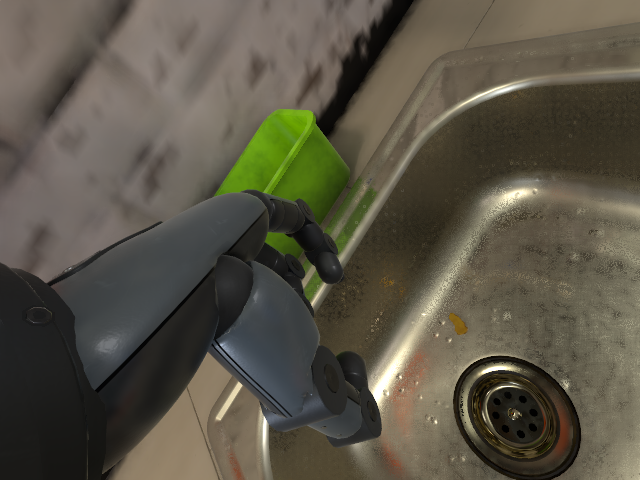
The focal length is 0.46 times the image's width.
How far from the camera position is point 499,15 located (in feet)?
1.004

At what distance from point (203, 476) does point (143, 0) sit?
17.16 inches

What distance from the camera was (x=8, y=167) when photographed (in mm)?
258

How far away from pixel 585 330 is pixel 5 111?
511mm

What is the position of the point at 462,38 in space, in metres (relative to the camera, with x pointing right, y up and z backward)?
(0.152, 0.215, -0.326)

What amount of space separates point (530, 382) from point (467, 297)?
9.3 cm

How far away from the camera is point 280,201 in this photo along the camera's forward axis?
0.151 m

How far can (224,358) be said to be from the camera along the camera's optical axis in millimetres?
86

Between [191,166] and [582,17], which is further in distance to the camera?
[191,166]

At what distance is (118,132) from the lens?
287 mm

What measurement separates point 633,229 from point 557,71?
15.7cm

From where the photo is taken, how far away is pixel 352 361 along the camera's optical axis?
139 millimetres

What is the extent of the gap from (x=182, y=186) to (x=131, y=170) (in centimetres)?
4.9

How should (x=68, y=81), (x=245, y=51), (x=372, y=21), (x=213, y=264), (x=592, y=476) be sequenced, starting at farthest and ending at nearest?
(x=372, y=21) > (x=245, y=51) > (x=68, y=81) > (x=592, y=476) > (x=213, y=264)

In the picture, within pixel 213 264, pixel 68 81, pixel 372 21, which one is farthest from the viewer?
pixel 372 21

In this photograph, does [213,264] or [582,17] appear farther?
[582,17]

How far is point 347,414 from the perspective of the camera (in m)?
0.110

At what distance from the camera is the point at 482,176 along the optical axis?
34.8 centimetres

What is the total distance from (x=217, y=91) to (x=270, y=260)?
24.9 centimetres

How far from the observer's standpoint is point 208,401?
33.2 cm

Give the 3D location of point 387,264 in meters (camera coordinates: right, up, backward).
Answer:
(0.073, -0.027, -0.331)

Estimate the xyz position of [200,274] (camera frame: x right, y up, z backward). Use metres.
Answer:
(-0.029, -0.008, -0.075)

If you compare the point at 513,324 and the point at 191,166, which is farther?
the point at 191,166
